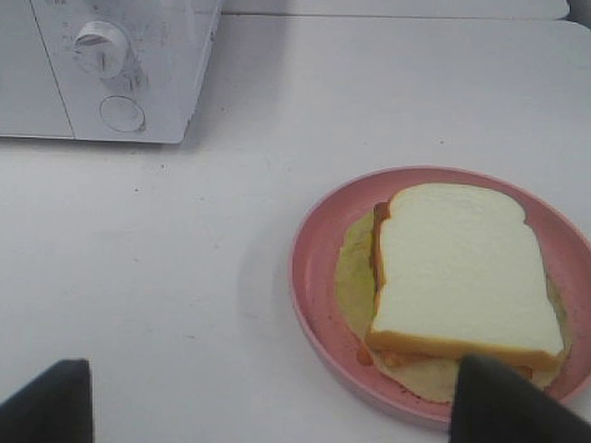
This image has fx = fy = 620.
Prompt: can u tell if the sandwich at (457, 283) is left or right of gripper
Response: right

Prompt: Distance between end-effector fingertips and the pink plate at (312, 266)?
Response: 326 millimetres

Prompt: Suppose you drive the end effector forward by 200 millimetres. Would you still come up short of the sandwich at (457, 283)? Write 1 for yes and 0 for no.
Response: 1

